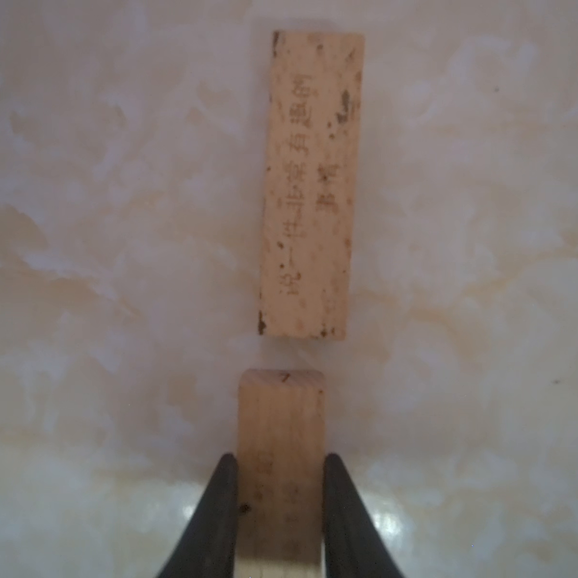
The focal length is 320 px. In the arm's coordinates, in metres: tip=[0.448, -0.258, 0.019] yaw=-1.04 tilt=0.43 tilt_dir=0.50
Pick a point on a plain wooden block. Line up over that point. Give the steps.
Plain wooden block: at (282, 415)
Where the gripper would land: (281, 469)
Gap right in the picture ≈ 0.000 m
Gap up in the picture ≈ 0.020 m
Picture right, in the arm's axes = (cos(yaw), sin(yaw)) = (cos(-1.04), sin(-1.04)) = (0.506, -0.862)
Picture up, in the arm's axes = (-sin(yaw), cos(yaw)) = (0.862, 0.506)
Move = gap right × picture right + gap up × picture up = 0.000 × (0.506, -0.862) + 0.020 × (0.862, 0.506) = (0.017, 0.010) m
New position = tip + move = (0.448, -0.258) + (0.017, 0.010) = (0.465, -0.248) m
Distance to move = √(0.017² + 0.010²) = 0.01972 m
Lined up before moving (within 0.02 m)? 0.01972 < 0.02, so yes
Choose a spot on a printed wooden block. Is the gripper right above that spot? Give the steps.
Printed wooden block: at (308, 184)
Where the gripper would land: (281, 469)
Gap right in the picture ≈ 0.006 m
Gap up in the picture ≈ 0.076 m
Picture right, in the arm's axes = (cos(yaw), sin(yaw)) = (cos(-1.04), sin(-1.04)) = (0.506, -0.862)
Picture up, in the arm's axes = (-sin(yaw), cos(yaw)) = (0.862, 0.506)
Move = gap right × picture right + gap up × picture up = 0.006 × (0.506, -0.862) + 0.076 × (0.862, 0.506) = (0.069, 0.033) m
New position = tip + move = (0.448, -0.258) + (0.069, 0.033) = (0.517, -0.225) m
Distance to move = √(0.069² + 0.033²) = 0.076 m
Lined up (within 0.02 m)? 0.076 ≥ 0.02, so no
